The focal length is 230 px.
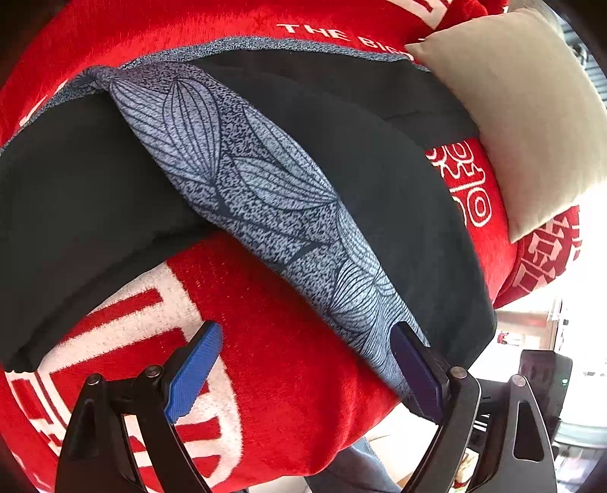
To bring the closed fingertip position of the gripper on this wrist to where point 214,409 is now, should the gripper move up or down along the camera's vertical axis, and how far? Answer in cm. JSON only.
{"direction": "down", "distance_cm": 5.2}

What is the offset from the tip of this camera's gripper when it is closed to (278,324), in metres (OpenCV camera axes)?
(-0.014, 0.001, -0.007)

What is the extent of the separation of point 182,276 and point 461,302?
19.4 cm

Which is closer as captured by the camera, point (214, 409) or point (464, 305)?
point (214, 409)

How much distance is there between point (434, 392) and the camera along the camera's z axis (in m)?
0.065

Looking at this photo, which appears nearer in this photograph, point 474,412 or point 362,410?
point 474,412

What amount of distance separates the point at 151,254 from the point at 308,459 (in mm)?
165

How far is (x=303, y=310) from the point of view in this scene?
12.9 centimetres

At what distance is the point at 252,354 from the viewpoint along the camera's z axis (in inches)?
4.62

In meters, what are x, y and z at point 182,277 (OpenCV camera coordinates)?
(-0.062, 0.010, 0.107)

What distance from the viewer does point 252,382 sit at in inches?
4.56

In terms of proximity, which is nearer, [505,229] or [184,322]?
[184,322]

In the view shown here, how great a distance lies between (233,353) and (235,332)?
0.039 feet

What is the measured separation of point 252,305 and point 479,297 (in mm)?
179

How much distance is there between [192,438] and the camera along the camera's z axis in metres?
0.098

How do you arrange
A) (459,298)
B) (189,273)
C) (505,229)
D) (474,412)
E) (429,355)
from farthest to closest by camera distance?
(505,229) → (459,298) → (189,273) → (429,355) → (474,412)

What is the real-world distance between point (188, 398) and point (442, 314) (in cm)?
17.1

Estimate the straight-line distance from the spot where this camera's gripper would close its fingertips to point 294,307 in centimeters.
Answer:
1.0

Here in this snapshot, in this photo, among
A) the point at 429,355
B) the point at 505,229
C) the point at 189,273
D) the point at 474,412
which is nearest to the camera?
the point at 474,412

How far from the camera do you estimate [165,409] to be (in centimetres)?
5.0

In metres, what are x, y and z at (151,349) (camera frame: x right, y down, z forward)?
(-0.080, 0.048, 0.096)

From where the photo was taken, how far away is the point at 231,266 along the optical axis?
0.117 meters

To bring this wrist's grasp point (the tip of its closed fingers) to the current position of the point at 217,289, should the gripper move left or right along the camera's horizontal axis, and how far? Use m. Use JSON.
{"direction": "left", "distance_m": 0.045}

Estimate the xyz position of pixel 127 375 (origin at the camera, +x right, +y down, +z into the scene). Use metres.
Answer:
(-0.097, 0.064, 0.088)

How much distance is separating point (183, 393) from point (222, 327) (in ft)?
0.165

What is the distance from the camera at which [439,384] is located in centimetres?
6.5

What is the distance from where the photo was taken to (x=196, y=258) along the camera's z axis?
110mm
